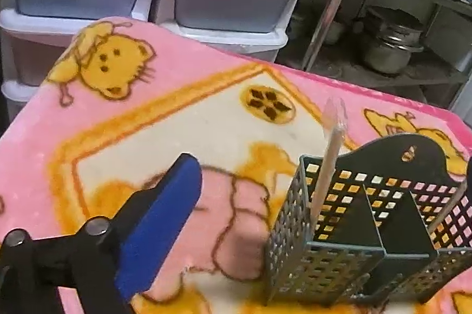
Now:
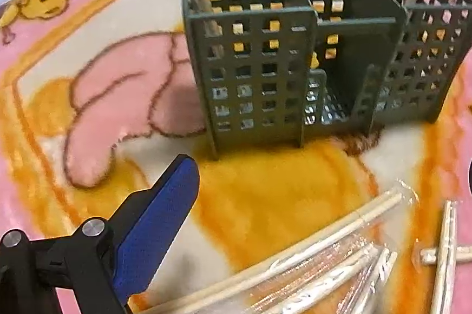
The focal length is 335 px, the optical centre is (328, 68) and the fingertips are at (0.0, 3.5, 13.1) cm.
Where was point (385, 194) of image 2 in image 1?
out of view
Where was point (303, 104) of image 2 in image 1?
[345, 288]
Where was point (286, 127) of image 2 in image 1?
[325, 296]
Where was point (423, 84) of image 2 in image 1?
[427, 283]
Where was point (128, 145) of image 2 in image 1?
[194, 276]
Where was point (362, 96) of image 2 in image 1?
[384, 287]
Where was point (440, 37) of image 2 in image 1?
[452, 261]
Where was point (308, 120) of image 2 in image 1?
[342, 295]
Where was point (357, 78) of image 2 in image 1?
[387, 277]
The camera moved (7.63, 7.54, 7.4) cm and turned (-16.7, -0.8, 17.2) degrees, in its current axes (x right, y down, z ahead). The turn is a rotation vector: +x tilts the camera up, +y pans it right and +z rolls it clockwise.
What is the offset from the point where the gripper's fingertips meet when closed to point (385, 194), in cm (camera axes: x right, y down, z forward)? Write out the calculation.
In image 1: out of view, so can't triangulate
Depth by eye ≈ 20.2 cm
Right of the camera ≈ 3.6 cm
Down from the camera ≈ 8.0 cm
Offset = (right, down, depth) - fingertips = (3.6, 8.0, 20.2) - (0.0, 3.5, 13.1) = (3.6, 4.5, 7.1) cm
Between the fingers? no
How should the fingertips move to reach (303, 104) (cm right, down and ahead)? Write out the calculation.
In image 1: (345, 288)
Lens distortion: too large to triangulate
Depth by eye ≈ 20.3 cm
Right of the camera = (x - centre x) · depth / focal length = (303 - 328) · 20.3 / 335 = -1.5 cm
Down from the camera = (y - centre y) · depth / focal length = (104 - 68) · 20.3 / 335 = 2.2 cm
Offset = (right, down, depth) - fingertips = (-1.5, 2.2, 20.3) - (0.0, 3.5, 13.1) = (-1.5, -1.3, 7.2) cm
Between the fingers? no
